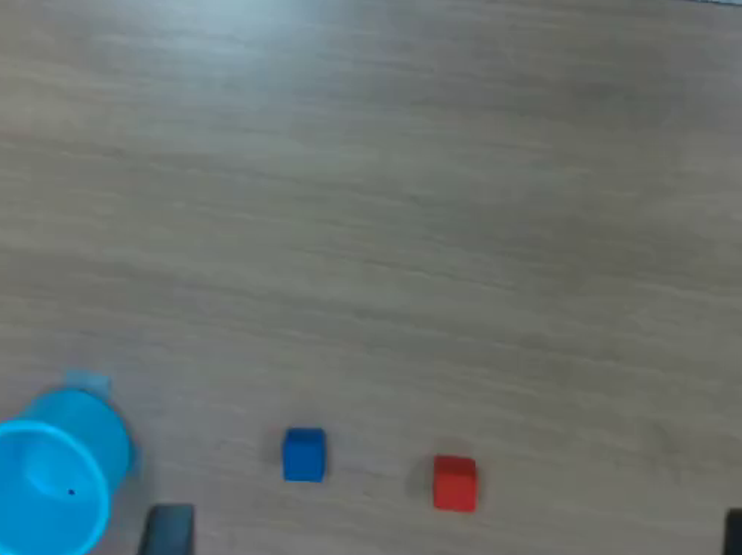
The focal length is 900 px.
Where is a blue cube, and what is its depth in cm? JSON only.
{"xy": [305, 443], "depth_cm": 58.8}
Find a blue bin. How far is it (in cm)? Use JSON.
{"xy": [39, 477], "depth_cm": 63.9}
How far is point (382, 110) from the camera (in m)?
0.559
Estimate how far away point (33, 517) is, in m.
0.612
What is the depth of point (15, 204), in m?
0.608
